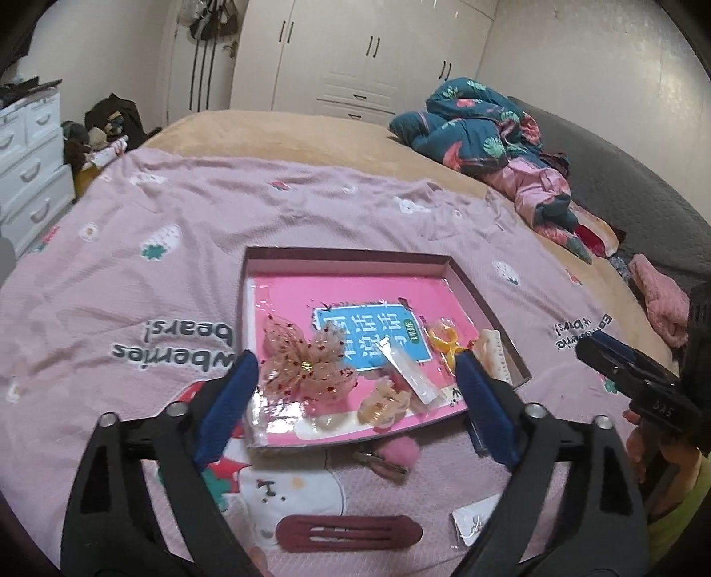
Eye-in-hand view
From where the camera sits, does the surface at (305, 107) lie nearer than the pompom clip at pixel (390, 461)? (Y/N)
N
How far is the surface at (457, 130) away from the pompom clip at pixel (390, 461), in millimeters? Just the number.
1287
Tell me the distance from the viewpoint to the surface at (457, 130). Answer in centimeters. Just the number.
105.0
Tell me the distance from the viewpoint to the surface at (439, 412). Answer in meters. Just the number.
0.243
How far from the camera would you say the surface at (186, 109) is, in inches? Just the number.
85.1
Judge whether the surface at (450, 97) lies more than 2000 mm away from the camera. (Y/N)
N
